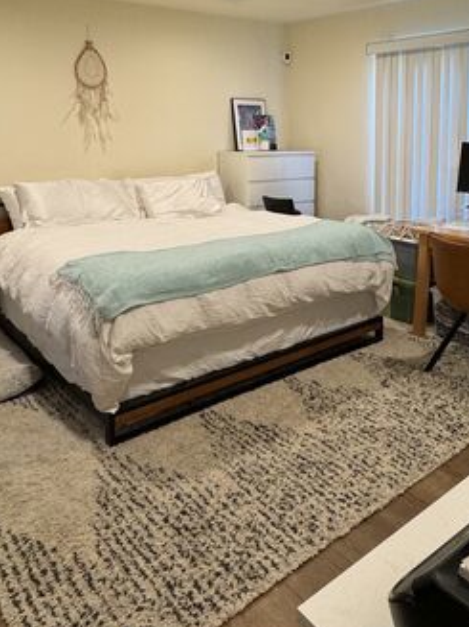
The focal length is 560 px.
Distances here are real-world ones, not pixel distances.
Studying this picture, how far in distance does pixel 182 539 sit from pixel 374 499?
0.71 meters

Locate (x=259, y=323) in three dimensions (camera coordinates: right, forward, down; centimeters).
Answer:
(14, 298, 2)

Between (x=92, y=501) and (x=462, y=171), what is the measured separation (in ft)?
9.92

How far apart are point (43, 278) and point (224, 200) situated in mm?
2196

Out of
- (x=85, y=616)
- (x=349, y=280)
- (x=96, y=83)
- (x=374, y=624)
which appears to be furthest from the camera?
(x=96, y=83)

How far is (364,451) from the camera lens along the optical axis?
250 cm

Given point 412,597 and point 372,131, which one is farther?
point 372,131

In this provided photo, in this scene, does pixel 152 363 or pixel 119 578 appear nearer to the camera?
pixel 119 578

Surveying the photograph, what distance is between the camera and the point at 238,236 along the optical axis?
324 cm

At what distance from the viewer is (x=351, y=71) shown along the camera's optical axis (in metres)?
4.50

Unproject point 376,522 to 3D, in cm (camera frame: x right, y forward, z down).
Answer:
(51, 212, 70)

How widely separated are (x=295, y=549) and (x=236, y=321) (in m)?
1.07

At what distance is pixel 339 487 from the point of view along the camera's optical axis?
2289 mm

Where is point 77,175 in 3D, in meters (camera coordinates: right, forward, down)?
(-1.19, 4.21, -1.08)

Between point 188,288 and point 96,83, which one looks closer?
point 188,288

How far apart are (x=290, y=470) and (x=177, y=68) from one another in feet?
11.2

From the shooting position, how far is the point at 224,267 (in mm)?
2735

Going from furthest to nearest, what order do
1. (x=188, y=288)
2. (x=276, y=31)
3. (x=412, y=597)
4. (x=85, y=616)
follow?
1. (x=276, y=31)
2. (x=188, y=288)
3. (x=85, y=616)
4. (x=412, y=597)

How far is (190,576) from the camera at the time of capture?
194 cm

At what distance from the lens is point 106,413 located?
2573mm

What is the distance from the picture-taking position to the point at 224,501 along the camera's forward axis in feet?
7.37

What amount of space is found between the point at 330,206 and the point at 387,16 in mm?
1746

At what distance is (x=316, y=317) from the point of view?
3.23 m
